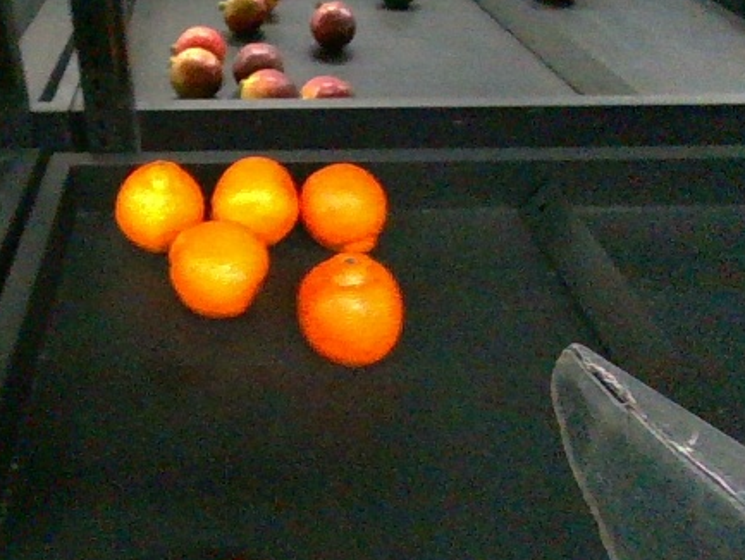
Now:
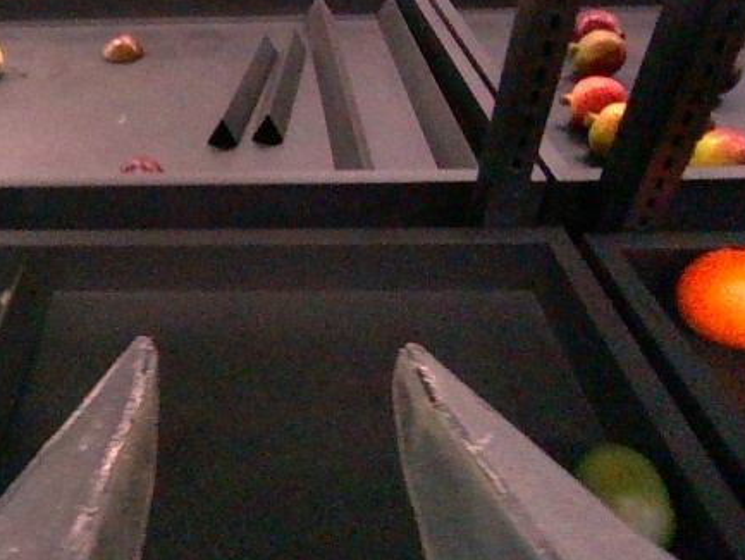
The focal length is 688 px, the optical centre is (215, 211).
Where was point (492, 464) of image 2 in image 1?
on the gripper
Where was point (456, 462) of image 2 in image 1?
on the gripper
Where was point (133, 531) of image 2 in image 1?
on the gripper
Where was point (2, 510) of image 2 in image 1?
on the gripper
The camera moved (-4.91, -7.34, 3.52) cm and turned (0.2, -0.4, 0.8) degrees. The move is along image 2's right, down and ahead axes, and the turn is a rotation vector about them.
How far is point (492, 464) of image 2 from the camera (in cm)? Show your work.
In image 1: it moves with the camera, so can't triangulate
Estimated depth ≈ 7.2 cm
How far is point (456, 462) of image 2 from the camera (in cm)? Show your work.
In image 1: it moves with the camera, so can't triangulate
Estimated depth ≈ 7.7 cm
